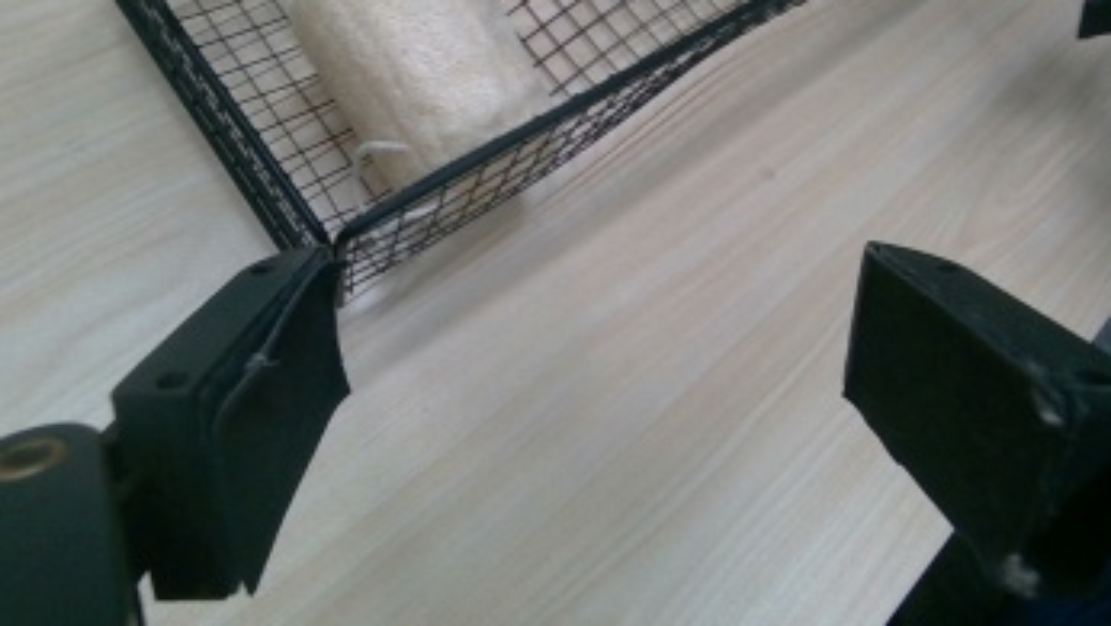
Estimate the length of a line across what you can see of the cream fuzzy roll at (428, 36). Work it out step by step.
Actual span ~ 5.8 cm
Opposite edges: (328, 90), (495, 1)
Apparent span = sqrt((495 - 328)**2 + (90 - 1)**2) = 189 px
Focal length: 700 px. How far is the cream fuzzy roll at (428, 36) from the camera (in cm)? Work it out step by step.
Depth = focal length * actual span / apparent span = 700 * 5.8 / 189 = 21.5 cm
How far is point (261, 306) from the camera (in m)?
0.078
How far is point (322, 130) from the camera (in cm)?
25.0
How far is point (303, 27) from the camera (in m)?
0.214
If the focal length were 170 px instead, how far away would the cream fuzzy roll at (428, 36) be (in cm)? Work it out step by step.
Depth = focal length * actual span / apparent span = 170 * 5.8 / 189 = 5.2 cm
